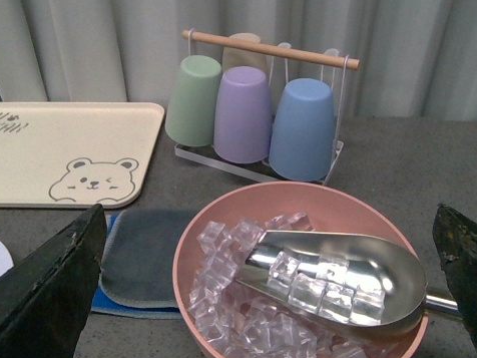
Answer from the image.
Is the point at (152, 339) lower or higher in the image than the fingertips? lower
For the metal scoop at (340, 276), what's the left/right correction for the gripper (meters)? right: 0.080 m
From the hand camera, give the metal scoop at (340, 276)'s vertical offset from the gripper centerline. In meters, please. down: 0.191 m
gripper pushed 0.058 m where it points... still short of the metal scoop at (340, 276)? yes
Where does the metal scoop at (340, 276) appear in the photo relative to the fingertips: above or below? below
